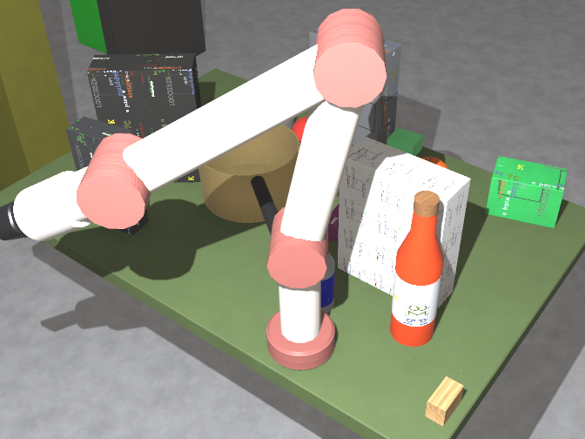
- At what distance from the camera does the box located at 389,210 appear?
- ~98.3 cm
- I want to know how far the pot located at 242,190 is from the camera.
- ~116.5 cm
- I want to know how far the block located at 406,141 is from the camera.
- ~133.0 cm
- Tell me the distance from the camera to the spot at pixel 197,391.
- ~187.7 cm
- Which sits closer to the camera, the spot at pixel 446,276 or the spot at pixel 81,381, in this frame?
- the spot at pixel 446,276
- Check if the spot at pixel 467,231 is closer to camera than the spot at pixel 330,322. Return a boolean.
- false
